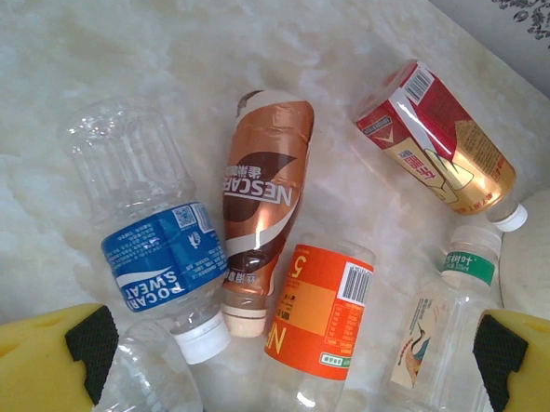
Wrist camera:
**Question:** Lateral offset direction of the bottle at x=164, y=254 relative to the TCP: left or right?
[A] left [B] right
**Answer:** A

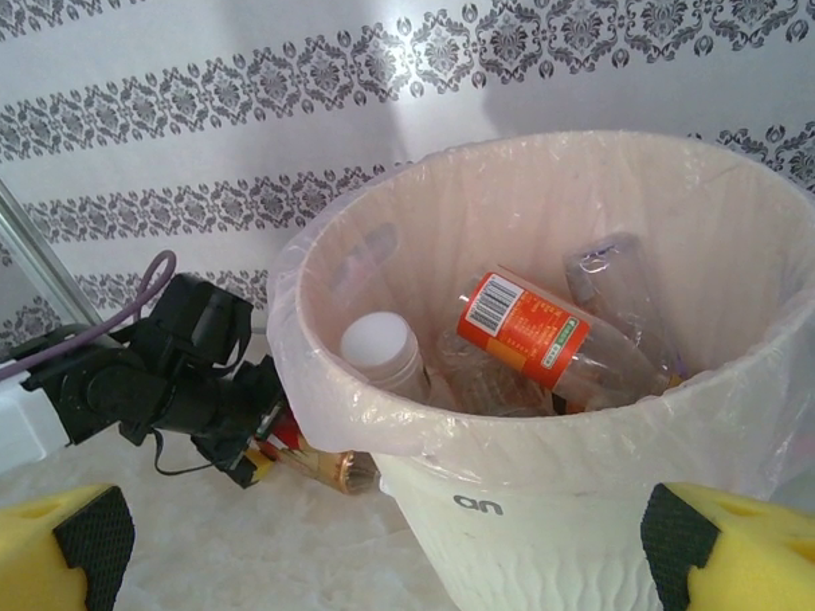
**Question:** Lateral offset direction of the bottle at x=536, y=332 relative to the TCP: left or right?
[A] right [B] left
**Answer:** A

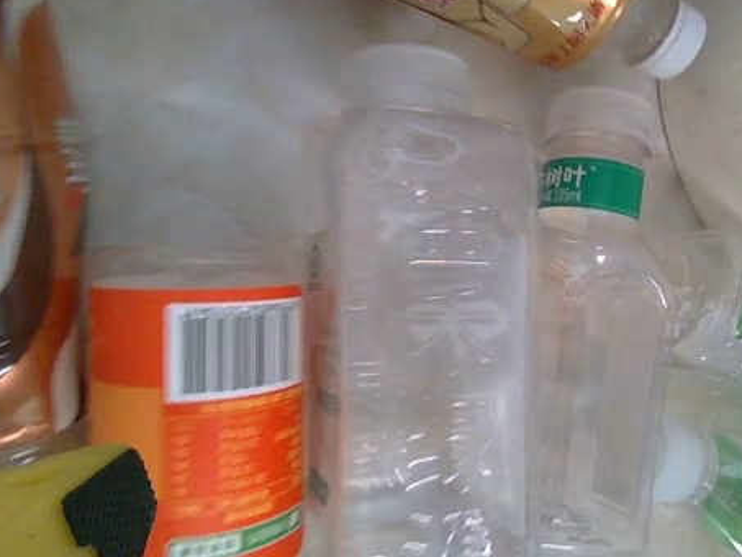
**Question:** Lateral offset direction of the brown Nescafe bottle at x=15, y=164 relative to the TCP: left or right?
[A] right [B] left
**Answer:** B

